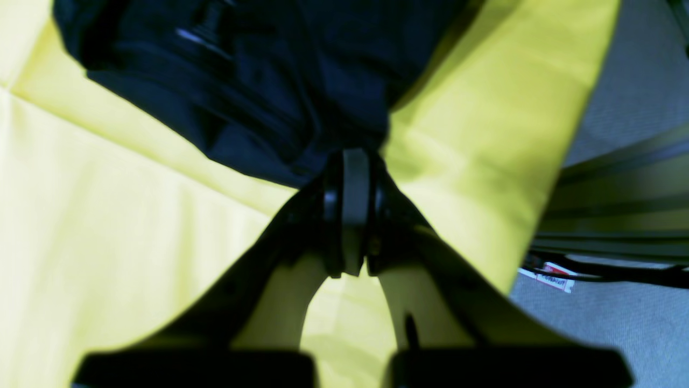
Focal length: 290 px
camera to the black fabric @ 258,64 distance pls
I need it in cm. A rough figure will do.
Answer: about 20 centimeters
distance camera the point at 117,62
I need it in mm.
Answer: about 208 millimeters
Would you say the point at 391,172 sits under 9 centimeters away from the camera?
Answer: no
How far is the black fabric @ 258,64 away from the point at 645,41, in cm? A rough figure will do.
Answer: about 124 centimeters
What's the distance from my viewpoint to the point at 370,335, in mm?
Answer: about 177 millimeters
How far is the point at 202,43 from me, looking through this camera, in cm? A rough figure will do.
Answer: about 20 centimeters
